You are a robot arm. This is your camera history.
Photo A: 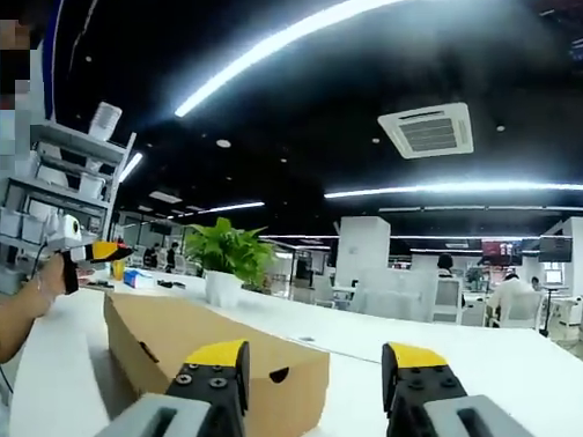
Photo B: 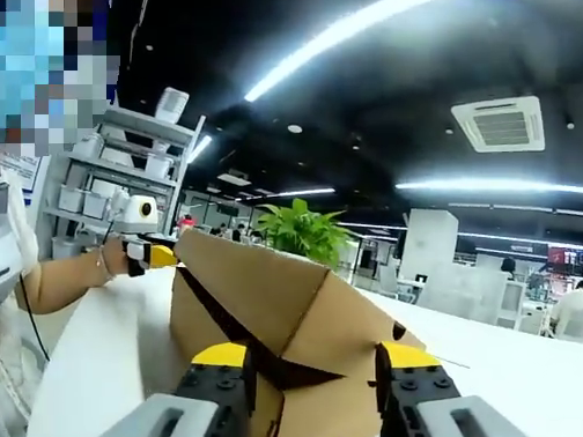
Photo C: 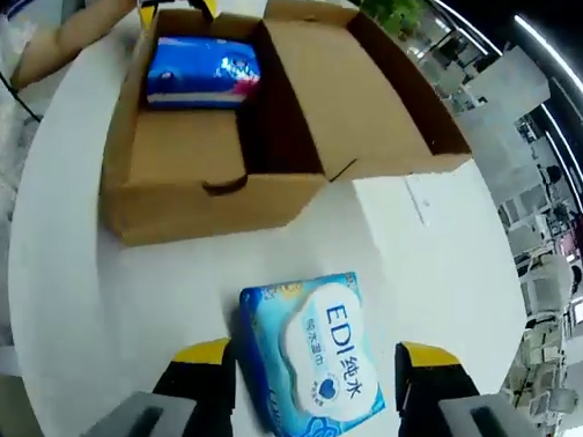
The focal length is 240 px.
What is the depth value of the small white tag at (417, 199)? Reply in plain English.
Roughly 0.40 m.

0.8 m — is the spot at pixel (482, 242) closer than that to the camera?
Yep

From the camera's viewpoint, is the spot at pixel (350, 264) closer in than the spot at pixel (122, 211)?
Nope

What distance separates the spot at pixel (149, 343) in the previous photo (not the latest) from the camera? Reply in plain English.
0.24 m.

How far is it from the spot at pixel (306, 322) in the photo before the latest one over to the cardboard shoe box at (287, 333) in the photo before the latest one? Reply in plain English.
The distance is about 0.01 m.

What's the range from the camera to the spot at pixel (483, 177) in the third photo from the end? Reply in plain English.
2.85 m or so.

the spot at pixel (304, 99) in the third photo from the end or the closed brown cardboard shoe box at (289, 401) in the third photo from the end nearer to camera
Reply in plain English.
Pretty sure it's the closed brown cardboard shoe box at (289, 401) in the third photo from the end.

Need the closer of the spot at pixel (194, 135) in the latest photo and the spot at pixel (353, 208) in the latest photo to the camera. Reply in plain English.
The spot at pixel (194, 135) in the latest photo is in front.

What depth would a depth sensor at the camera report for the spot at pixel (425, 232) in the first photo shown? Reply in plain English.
About 5.09 m from the camera.

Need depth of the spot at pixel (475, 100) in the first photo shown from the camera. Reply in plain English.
Depth: 1.72 m.

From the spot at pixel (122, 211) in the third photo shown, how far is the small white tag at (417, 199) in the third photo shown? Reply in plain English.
Around 0.43 m, point to point.

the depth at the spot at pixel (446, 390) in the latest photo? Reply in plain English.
Looks like 0.05 m.

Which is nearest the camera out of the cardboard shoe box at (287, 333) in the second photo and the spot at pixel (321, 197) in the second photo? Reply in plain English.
The cardboard shoe box at (287, 333) in the second photo is nearer the lens.

